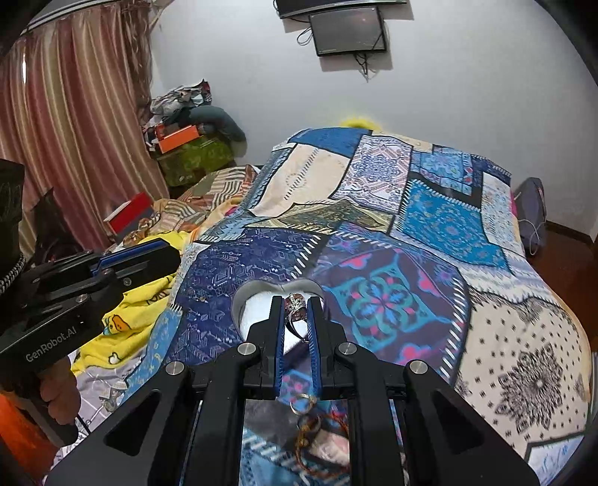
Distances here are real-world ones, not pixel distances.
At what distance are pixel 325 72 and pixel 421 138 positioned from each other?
689mm

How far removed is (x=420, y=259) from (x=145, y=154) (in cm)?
194.9

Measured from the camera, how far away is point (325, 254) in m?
0.290

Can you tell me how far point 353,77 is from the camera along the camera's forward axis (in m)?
1.022

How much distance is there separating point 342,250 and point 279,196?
313mm

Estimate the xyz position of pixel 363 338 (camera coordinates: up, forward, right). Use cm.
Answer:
(-9.3, 21.5, 7.3)

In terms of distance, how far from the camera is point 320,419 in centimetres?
16.6

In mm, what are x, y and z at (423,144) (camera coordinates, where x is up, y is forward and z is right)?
(326, 594, 418)

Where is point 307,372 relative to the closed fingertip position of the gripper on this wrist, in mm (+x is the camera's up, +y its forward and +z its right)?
(-86, 74, 14)

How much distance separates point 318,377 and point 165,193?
2.000 metres

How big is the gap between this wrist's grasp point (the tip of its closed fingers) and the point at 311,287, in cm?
11.0

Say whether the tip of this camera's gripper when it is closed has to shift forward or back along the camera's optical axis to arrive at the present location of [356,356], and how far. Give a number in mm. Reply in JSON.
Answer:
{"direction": "back", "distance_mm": 55}

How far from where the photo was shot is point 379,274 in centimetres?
25.4

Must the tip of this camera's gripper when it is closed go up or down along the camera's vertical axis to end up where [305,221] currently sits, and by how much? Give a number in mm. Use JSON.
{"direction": "up", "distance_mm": 78}

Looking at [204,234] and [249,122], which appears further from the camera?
[249,122]

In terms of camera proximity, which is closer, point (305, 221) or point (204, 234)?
point (305, 221)

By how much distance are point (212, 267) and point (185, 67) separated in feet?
6.501

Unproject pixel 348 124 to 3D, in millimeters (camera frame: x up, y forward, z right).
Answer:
(754, 1249, 350)

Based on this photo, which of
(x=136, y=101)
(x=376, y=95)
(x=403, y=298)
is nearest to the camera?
(x=403, y=298)

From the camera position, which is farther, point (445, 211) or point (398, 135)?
point (398, 135)

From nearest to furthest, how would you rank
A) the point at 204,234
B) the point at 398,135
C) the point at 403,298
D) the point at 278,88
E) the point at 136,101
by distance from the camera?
the point at 403,298
the point at 204,234
the point at 398,135
the point at 278,88
the point at 136,101

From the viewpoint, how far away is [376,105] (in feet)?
3.557

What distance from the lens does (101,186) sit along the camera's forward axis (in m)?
1.286

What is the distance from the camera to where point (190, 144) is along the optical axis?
53.42 inches

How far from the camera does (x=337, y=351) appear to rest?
0.251ft

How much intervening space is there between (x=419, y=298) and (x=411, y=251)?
8.3cm

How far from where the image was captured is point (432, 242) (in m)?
0.370
